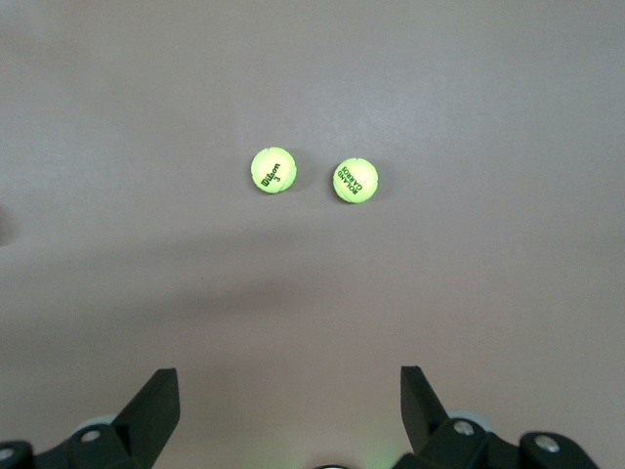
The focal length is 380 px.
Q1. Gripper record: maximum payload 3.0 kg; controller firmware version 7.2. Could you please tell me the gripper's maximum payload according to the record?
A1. 3.0 kg

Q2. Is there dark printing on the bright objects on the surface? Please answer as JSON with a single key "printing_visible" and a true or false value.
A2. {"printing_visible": true}

Q3. Tell me whether the jaws would still fall short of the spot at (273, 169) once pushed 0.2 m along their axis.
A3. yes

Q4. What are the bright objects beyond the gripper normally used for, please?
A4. They are normally hit back and forth with rackets in a game of tennis.

Q5. what's the in-plane offset to the spot at (273, 169) from the tool tip's line
Use a full sentence.
A5. To center the spot at (273, 169) on the tool axis, the gripper moves 0.045 m to the left and 0.111 m up.

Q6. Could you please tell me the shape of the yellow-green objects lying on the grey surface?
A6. Round, like spheres

